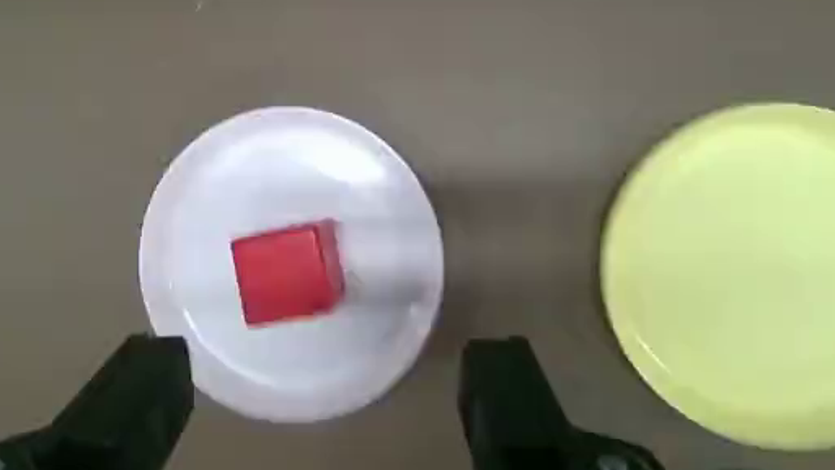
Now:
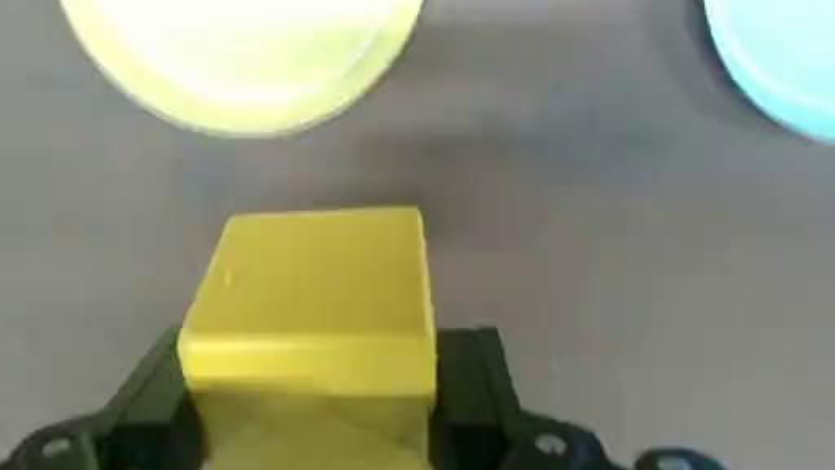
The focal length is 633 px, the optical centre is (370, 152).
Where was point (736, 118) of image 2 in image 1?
out of view
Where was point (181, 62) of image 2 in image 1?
[698, 363]
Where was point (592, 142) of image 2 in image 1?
out of view
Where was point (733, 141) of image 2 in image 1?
out of view
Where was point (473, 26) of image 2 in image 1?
out of view
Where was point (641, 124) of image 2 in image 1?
out of view
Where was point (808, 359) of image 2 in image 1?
out of view
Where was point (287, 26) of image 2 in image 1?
[801, 332]
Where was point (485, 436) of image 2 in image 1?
on the gripper
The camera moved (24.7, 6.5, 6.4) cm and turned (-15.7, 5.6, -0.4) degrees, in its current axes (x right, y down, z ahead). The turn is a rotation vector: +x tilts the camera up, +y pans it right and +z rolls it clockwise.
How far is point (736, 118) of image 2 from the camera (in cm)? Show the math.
In image 1: out of view, so can't triangulate
Estimated depth ≈ 33.5 cm
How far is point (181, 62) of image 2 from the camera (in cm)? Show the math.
In image 1: (698, 363)
Lens distortion: small
Corrected for the turn = (698, 363) rotated by (15.7, -5.6, 0.4) degrees = (608, 179)
Disparity in x = 608 - 181 = 427 px
Pixels from centre = 608 - 370 = 238 px
Depth = (focal length * move right - pixels from centre * move ahead) / disparity = (633 * 24.7 - 238 * 6.4) / 427 = (15635.1 - 1523.2) / 427 = 14111.9 / 427 = 33.0 cm
